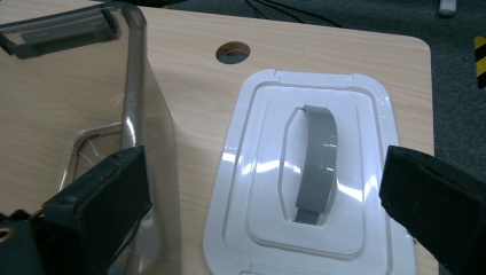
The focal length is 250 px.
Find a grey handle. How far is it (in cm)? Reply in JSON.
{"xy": [316, 164], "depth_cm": 20.2}
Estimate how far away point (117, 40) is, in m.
0.23
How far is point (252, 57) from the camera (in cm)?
34.1
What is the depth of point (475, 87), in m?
0.98
